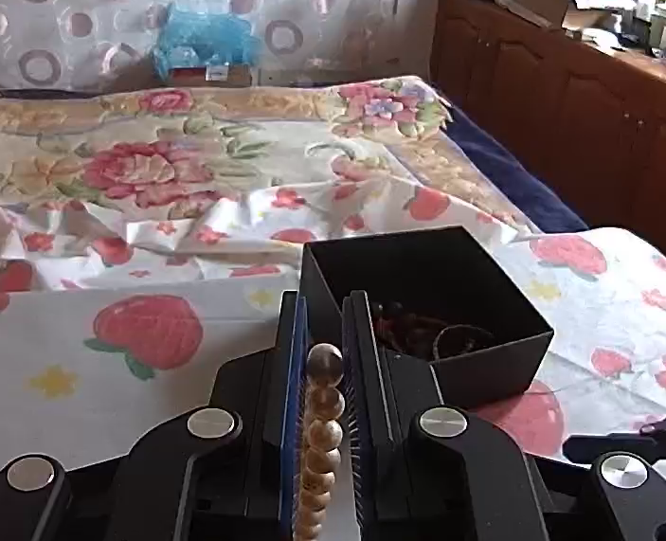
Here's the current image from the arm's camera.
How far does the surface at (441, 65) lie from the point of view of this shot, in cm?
232.2 cm.

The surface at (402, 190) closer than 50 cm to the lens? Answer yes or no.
No.

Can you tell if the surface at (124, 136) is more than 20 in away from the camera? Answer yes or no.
Yes.

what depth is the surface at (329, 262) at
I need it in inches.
16.1 in.

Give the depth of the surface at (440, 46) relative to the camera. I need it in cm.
229.7 cm.

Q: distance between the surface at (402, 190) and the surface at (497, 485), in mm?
977 mm.

